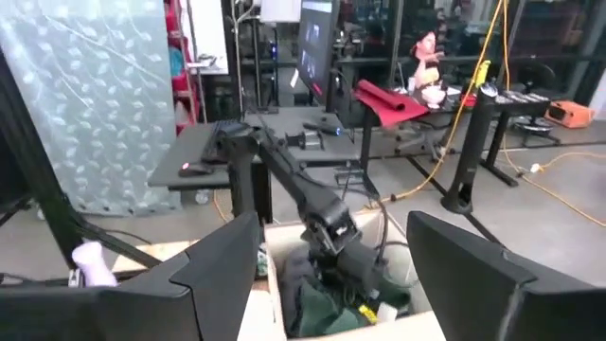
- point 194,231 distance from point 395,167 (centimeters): 198.3
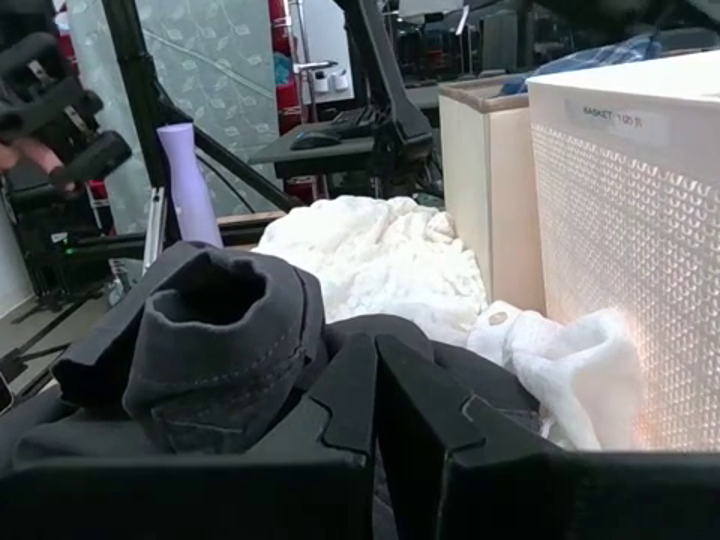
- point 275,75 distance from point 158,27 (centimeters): 57.0
